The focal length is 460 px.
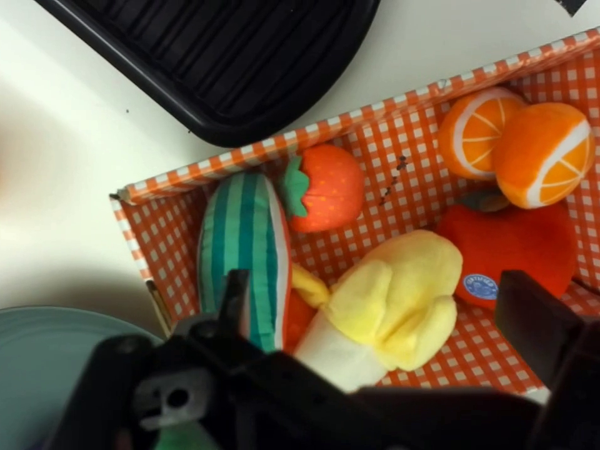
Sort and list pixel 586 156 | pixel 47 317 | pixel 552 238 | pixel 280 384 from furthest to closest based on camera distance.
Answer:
pixel 47 317 → pixel 552 238 → pixel 586 156 → pixel 280 384

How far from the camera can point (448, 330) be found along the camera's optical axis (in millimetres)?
248

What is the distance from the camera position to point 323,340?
25.9cm

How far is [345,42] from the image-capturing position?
0.885 ft

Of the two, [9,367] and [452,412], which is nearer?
[452,412]

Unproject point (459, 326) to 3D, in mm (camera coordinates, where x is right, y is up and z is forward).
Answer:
(104, -66, 302)

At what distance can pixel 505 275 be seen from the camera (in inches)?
6.07

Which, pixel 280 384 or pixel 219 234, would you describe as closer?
pixel 280 384

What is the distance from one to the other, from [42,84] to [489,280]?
0.299 m

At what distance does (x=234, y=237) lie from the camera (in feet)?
0.794

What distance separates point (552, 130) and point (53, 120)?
0.970 ft

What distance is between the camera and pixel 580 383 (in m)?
0.091

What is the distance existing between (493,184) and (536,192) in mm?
54

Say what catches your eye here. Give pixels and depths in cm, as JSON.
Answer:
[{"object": "watermelon-slice toy", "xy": [240, 232], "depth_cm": 24.3}]

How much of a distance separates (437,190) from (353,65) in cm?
10.3

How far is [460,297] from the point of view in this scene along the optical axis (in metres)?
0.295

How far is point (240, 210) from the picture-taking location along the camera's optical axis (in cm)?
24.9

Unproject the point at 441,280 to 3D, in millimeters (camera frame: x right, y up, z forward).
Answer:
(77, -30, 252)
